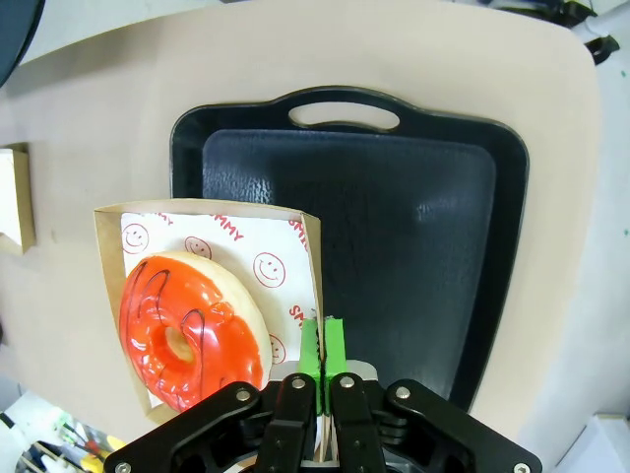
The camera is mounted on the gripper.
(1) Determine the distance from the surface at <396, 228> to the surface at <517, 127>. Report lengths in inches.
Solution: Approximately 5.1in.
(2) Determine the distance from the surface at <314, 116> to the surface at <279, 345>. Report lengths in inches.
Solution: Approximately 7.2in.
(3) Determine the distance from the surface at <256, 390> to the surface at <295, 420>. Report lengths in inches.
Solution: Approximately 0.7in.
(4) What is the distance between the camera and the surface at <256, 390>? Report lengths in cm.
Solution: Its depth is about 9.8cm.
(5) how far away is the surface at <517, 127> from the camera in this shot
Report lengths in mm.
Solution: Estimated at 245mm.
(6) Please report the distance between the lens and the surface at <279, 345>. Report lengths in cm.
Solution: It's about 16.6cm away.
